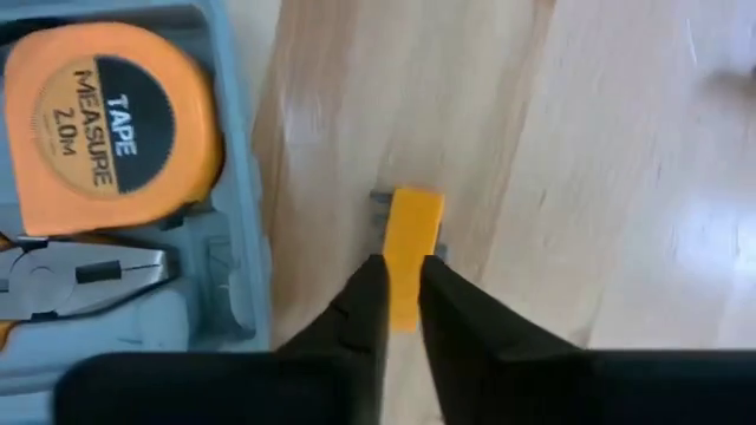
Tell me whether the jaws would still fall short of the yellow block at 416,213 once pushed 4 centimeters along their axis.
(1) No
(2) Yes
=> 1
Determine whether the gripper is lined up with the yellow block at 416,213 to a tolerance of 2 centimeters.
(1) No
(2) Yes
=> 2
